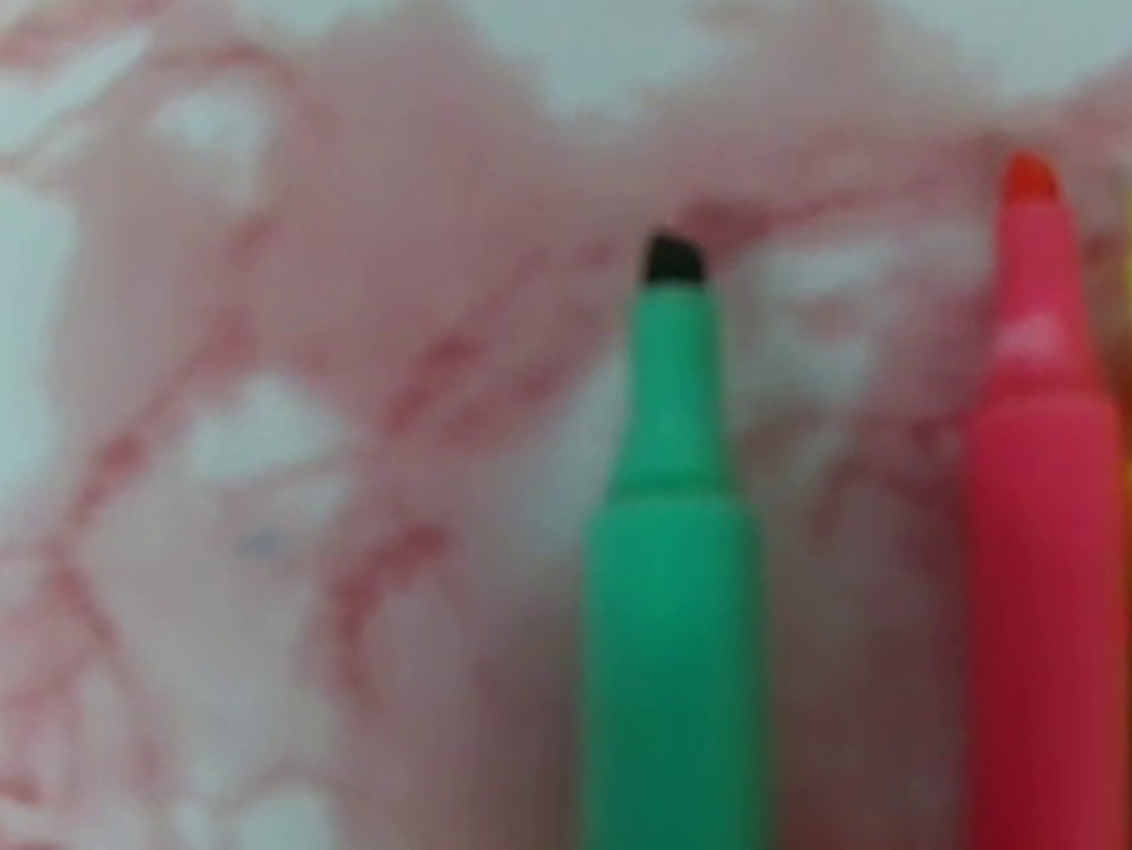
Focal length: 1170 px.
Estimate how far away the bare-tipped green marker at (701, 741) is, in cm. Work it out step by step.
Real size ~ 1.4 cm
Edges: (581, 741), (768, 741)
Size in the image = 768 - 581 = 187 px
Depth = focal length * real size / size in the image = 1170 * 1.4 / 187 = 8.8 cm
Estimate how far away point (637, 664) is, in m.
0.085
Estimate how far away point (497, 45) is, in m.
0.122
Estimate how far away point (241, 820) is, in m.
0.102
